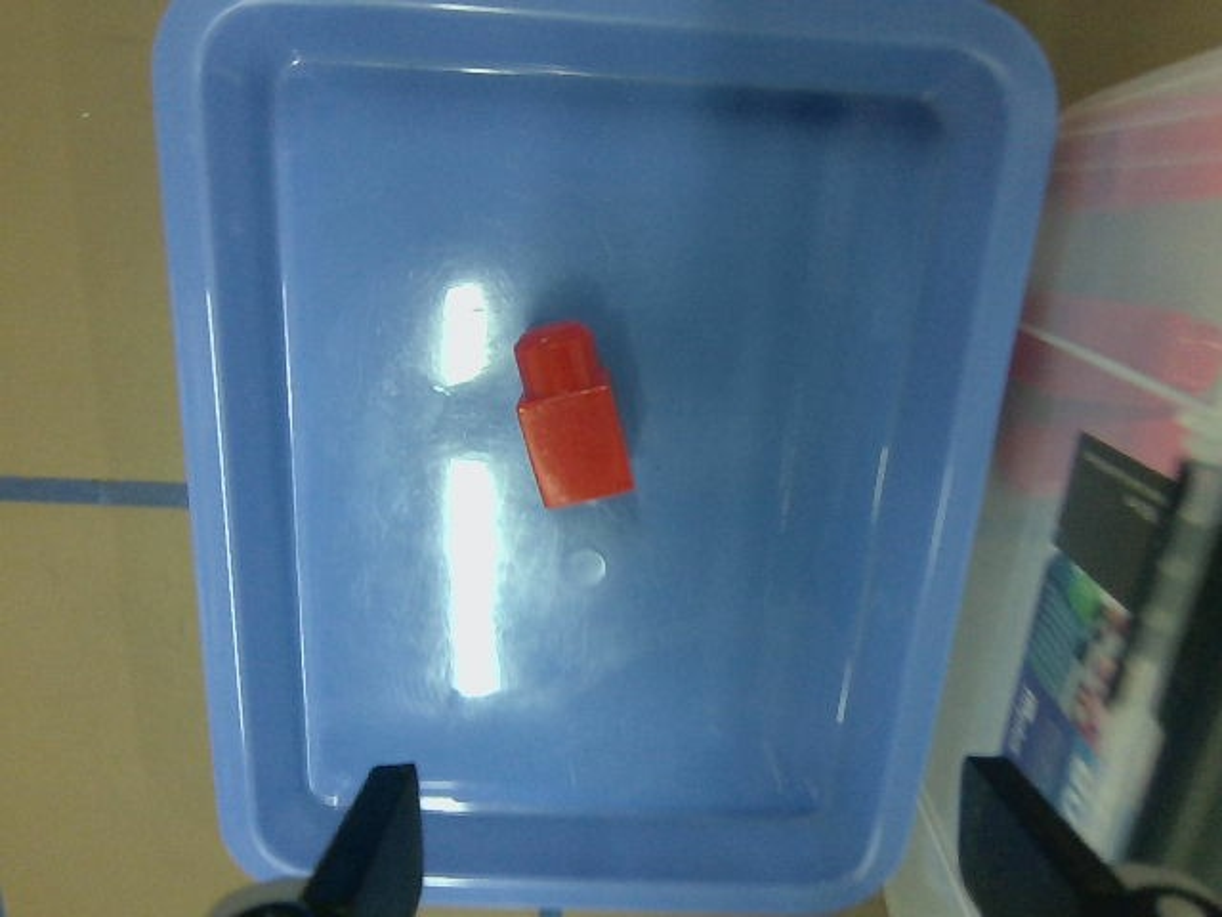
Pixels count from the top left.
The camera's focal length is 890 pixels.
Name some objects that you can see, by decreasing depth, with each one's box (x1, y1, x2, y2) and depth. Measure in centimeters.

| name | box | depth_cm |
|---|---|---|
| blue plastic tray | [155, 0, 1054, 911] | 29.6 |
| red plastic block | [516, 321, 634, 508] | 28.3 |

